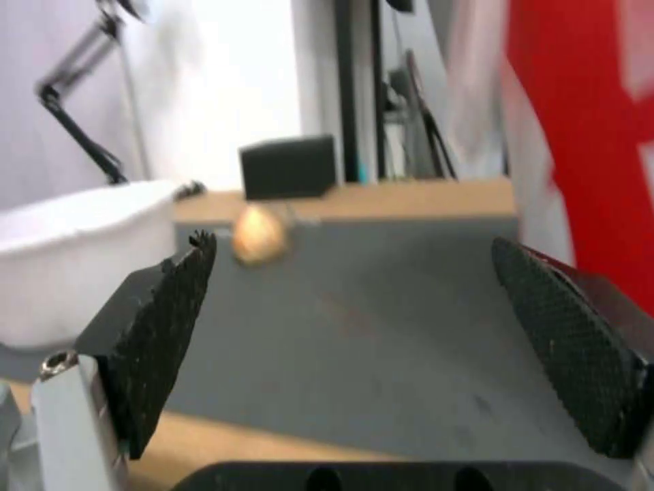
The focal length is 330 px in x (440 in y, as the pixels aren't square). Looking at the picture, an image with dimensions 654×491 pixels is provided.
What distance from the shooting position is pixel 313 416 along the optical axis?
24.7 cm

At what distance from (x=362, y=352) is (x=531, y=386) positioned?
0.132 m

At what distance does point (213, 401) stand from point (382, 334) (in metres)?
0.158

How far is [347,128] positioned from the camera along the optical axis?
0.956 metres

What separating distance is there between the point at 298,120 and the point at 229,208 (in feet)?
0.820

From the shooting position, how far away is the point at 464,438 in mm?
205

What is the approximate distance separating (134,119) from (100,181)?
218 millimetres

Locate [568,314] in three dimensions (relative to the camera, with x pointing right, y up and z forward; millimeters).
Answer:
(64, -14, 87)

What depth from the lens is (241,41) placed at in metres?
0.847

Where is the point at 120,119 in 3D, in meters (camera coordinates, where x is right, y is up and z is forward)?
(-0.617, 0.274, 0.965)

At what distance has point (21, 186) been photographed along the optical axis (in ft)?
3.584

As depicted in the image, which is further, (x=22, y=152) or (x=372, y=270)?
(x=22, y=152)

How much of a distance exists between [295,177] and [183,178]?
437 mm

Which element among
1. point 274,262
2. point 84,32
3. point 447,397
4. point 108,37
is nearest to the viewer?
point 447,397

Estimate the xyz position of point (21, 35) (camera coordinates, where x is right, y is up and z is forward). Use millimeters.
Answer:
(-913, 461, 971)

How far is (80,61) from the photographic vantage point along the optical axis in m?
0.786

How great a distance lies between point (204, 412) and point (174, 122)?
86.0cm

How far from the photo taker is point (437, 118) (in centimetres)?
274.6

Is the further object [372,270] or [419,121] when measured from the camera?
[419,121]

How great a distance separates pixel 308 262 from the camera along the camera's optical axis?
475mm

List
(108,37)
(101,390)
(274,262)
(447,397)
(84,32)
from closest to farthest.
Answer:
(101,390)
(447,397)
(274,262)
(108,37)
(84,32)

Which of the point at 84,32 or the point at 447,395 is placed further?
the point at 84,32

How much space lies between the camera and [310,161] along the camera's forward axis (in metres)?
0.731
